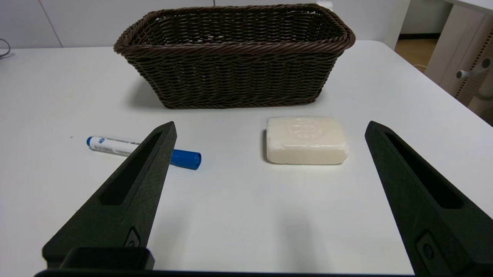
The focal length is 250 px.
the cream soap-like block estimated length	0.09 metres
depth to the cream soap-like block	0.27 metres
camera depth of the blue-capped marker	0.29 metres
